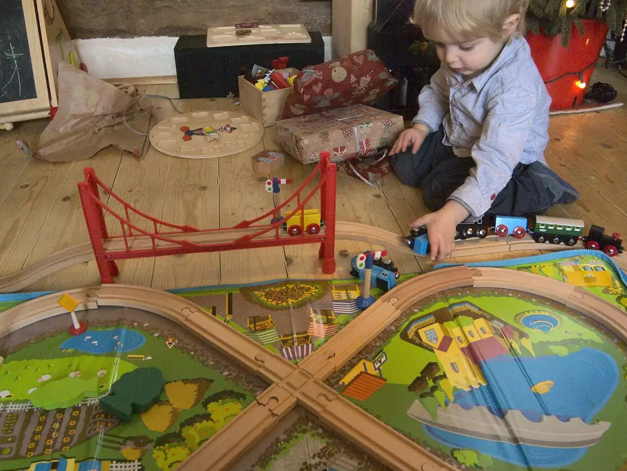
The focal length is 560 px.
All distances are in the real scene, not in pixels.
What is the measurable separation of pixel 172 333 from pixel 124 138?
3.04 feet

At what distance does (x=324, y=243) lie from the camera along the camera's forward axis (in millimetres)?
1175

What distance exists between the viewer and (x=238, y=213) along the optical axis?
4.65 ft

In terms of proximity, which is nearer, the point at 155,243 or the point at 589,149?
the point at 155,243

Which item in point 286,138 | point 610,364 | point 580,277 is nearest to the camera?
point 610,364

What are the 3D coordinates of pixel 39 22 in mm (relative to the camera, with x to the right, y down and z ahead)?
(-895, -694, 1820)

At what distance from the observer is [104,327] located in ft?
3.41

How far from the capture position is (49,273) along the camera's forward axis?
3.96 feet

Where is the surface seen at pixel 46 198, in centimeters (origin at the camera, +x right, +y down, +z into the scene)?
(-71, -10, 149)

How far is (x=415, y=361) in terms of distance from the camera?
98 cm

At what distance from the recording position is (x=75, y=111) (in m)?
1.77

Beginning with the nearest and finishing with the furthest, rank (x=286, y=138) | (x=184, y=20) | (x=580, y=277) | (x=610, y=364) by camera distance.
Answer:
(x=610, y=364)
(x=580, y=277)
(x=286, y=138)
(x=184, y=20)

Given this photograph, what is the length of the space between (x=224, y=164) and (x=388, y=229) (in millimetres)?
562

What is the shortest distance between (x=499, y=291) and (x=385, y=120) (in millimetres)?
632

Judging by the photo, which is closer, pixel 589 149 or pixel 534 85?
pixel 534 85

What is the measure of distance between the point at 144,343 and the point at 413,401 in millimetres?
478

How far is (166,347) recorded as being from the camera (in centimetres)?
100

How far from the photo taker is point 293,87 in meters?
1.63

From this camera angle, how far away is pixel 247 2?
224cm

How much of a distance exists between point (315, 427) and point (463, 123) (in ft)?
2.70

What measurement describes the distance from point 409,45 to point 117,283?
1197mm

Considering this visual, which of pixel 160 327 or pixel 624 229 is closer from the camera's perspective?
pixel 160 327

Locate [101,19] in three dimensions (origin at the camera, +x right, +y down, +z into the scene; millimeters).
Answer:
(-823, -841, 2173)
